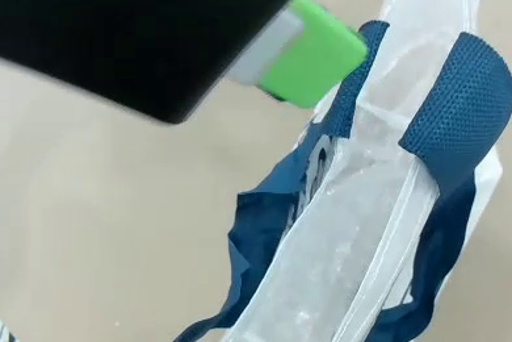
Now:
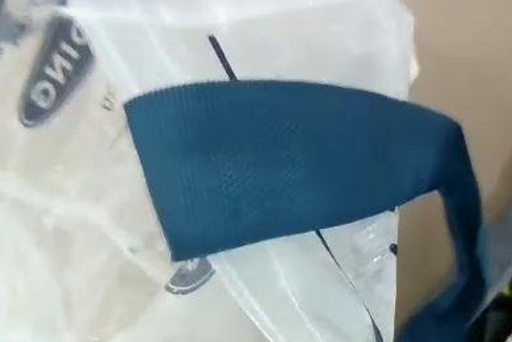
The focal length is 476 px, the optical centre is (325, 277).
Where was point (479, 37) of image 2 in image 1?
out of view
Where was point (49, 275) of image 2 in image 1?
out of view
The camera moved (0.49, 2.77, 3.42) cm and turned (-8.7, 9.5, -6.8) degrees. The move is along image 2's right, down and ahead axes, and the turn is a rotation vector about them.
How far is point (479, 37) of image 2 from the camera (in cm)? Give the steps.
Same point in image 1: out of view, so can't triangulate
Estimated depth ≈ 33.6 cm
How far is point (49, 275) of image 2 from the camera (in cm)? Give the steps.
Same point in image 1: out of view, so can't triangulate
Estimated depth ≈ 39.5 cm
